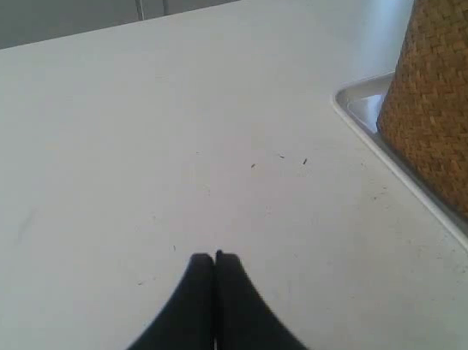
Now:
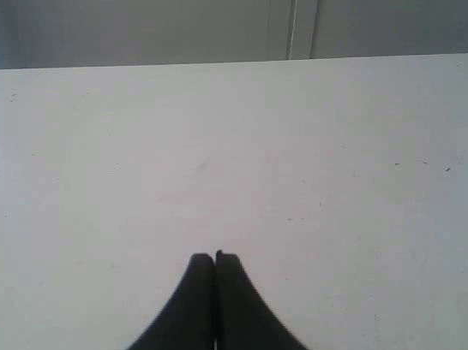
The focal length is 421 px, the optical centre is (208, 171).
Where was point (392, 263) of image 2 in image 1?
hidden
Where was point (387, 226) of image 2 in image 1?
[247, 263]
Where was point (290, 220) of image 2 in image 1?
[143, 285]
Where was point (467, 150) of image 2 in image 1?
[322, 129]
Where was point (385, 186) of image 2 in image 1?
[243, 203]
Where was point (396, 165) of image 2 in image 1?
[254, 168]
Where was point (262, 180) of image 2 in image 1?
[108, 227]
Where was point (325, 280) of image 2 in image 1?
out of view
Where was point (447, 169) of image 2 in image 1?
[304, 162]
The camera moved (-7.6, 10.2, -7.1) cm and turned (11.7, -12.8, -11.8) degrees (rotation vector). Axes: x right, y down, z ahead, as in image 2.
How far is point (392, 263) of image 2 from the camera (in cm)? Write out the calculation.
Match in image 1: hidden, so can't triangulate
Depth ≈ 33.0 cm
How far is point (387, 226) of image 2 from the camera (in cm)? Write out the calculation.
Match in image 1: (247, 263)
Lens distortion: small
Corrected for the turn = (247, 263) rotated by (-11.7, 12.8, 11.8) degrees = (320, 382)
Disparity in y = 382 − 226 = 156 px
Pixels from centre = 382 − 171 = 211 px
Depth = (focal length × move down − pixels from centre × move ahead) ÷ disparity = (421 × 10.2 − 211 × (-7.1)) ÷ 156 = (4294.2 − (-1498.1)) ÷ 156 = 5792.3 ÷ 156 = 37.1 cm
